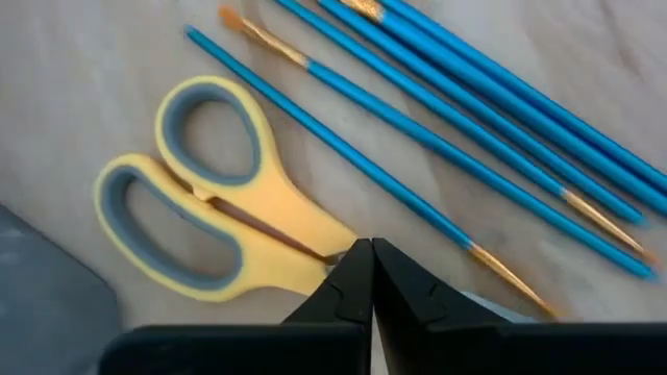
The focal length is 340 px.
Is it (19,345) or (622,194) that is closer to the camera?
(622,194)

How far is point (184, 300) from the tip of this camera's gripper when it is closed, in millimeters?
65

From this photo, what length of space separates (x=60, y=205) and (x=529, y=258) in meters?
0.156

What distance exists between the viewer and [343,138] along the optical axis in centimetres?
10.5

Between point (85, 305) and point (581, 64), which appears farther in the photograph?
point (85, 305)

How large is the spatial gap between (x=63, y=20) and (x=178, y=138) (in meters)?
0.059

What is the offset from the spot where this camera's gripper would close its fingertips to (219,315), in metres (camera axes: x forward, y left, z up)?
(0.004, 0.050, -0.023)

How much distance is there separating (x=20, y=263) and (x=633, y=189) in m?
0.204

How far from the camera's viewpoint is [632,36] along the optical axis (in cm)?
9.6

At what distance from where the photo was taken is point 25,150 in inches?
4.59

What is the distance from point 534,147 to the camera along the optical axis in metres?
0.100

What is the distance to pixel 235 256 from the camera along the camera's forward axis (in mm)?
110

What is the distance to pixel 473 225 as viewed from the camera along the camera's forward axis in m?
0.102

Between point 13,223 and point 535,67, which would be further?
point 13,223

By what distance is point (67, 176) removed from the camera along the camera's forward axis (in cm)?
11.6

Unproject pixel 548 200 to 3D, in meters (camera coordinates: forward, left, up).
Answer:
(0.101, -0.064, -0.003)

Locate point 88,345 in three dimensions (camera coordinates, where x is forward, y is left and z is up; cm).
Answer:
(12.0, 8.9, -5.5)

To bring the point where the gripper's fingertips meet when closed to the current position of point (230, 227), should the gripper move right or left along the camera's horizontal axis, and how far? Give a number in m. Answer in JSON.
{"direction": "left", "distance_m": 0.044}

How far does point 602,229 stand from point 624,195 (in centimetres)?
1.2

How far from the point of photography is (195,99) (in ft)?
0.360

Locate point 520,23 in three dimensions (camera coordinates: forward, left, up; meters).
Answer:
(0.099, -0.055, 0.050)

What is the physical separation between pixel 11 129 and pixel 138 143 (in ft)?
0.153

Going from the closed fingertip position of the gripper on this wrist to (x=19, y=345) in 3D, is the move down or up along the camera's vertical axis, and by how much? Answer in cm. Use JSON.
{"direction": "down", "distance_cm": 3.7}

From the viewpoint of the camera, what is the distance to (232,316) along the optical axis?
11.3cm

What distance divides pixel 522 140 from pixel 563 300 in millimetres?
50
